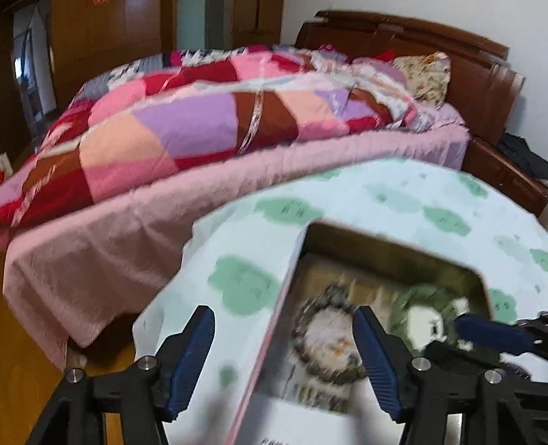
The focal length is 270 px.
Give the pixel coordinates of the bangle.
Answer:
(424, 311)

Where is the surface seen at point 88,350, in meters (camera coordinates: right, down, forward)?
(-0.642, 0.420, 0.665)

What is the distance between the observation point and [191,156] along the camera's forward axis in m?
0.584

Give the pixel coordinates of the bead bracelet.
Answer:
[325, 343]

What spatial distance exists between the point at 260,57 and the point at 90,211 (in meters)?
0.866

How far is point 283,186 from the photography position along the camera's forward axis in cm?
29.7

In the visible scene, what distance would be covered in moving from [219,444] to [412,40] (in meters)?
2.028

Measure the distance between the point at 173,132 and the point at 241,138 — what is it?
170 millimetres

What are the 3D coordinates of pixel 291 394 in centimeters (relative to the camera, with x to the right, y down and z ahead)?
(0.9, 9.9, 12.9)

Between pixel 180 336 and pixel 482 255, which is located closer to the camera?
pixel 180 336

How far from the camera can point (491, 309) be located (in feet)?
0.449

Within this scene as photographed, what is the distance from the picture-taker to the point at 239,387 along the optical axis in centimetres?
13.1

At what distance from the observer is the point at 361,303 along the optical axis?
182 millimetres

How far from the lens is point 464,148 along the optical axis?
3.491 feet

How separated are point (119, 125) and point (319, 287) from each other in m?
0.607

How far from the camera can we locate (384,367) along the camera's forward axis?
73 millimetres

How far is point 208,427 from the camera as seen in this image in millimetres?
111

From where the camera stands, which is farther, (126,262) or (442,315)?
(126,262)

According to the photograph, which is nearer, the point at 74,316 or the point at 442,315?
the point at 442,315
